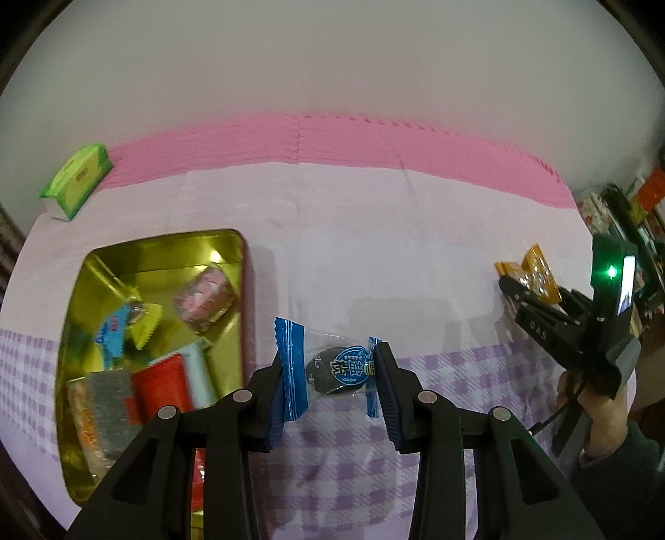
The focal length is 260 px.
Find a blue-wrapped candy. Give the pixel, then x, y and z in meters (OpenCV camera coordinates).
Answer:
(332,370), at (0.000, 0.039, 0.105)

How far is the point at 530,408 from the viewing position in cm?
17.1

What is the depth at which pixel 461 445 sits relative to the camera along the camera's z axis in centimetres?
5.1

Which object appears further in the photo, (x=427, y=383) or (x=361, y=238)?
(x=361, y=238)

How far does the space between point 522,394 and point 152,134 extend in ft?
2.19

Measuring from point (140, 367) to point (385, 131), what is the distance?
1.490 feet

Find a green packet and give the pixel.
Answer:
[77,179]

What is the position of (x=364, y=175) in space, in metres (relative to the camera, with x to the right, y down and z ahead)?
(0.039, -0.133, 0.302)

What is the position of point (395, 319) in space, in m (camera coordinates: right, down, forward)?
(0.052, 0.033, 0.210)

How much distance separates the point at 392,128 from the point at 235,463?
46.3 cm

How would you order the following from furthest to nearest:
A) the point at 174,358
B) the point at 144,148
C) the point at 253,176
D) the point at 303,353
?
the point at 144,148 > the point at 253,176 > the point at 174,358 > the point at 303,353

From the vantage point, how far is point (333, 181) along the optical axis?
0.29 meters

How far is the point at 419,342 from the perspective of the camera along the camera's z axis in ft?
0.66

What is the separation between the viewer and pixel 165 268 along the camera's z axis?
208mm

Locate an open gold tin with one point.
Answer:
(235, 249)

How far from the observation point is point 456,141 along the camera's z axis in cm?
38.0

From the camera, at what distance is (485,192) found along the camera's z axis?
32.4cm

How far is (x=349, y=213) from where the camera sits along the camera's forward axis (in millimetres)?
266

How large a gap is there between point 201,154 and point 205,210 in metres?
0.13

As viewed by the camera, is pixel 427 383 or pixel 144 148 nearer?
pixel 427 383
